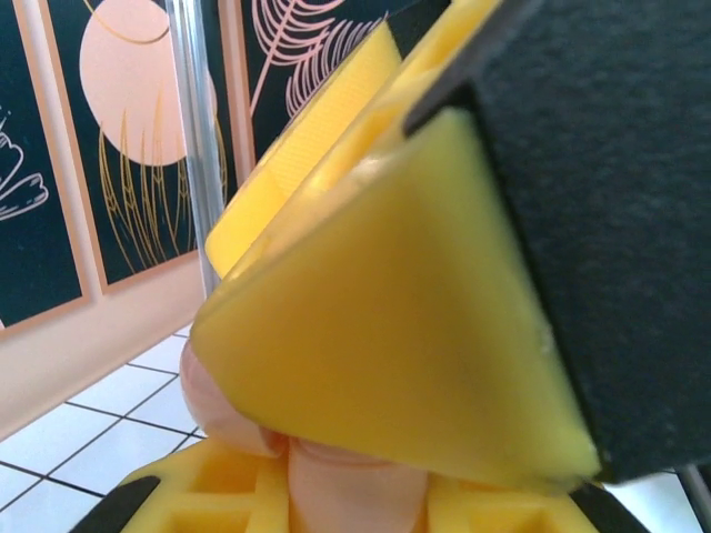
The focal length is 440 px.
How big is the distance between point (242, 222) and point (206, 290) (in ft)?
2.624

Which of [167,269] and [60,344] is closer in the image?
[60,344]

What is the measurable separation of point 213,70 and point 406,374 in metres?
0.839

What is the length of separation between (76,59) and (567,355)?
724 mm

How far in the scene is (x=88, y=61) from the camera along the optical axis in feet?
1.949

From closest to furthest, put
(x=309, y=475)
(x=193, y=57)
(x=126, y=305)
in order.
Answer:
(x=309, y=475) → (x=126, y=305) → (x=193, y=57)

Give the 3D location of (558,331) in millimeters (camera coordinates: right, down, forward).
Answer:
(15, 5, 32)

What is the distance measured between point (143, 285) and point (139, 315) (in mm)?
49

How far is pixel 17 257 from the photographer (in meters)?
0.527

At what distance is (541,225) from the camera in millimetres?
29

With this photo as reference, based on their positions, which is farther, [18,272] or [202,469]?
[18,272]

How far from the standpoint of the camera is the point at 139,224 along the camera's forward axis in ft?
2.299

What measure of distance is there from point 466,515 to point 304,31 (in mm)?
755

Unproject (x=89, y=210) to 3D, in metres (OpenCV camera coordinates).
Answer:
(-0.372, -0.083, 0.614)

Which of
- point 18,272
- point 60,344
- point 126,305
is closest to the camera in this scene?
point 18,272

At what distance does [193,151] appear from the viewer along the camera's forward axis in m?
0.789

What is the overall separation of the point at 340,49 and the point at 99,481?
0.648 metres

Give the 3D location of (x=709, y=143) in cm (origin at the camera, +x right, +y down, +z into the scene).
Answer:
(2.5, -0.9, 3.0)

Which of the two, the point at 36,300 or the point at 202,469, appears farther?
the point at 36,300

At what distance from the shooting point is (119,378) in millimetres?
615

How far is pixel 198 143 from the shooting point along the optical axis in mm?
787

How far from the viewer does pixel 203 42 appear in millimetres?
741

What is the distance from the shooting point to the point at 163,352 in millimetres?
682
